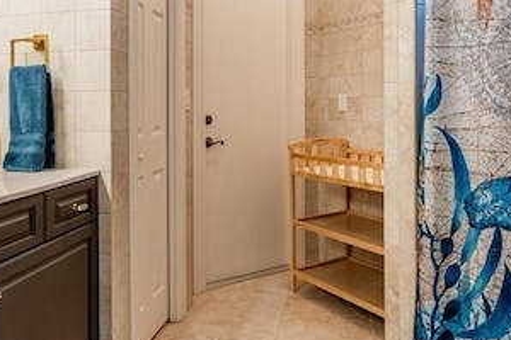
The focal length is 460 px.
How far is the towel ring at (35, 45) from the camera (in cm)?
181.4
